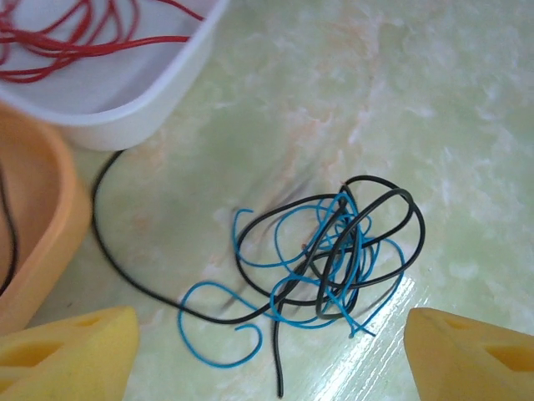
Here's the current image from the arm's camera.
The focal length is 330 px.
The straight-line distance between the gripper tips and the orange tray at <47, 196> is 7.4 inches.
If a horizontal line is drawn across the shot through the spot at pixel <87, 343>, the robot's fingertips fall above it.
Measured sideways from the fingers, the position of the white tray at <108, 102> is 4.7 inches left.
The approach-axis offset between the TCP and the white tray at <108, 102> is 6.7 inches.
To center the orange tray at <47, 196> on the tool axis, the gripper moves 5.8 inches left and 1.1 inches down.
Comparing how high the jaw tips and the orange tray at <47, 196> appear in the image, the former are lower.
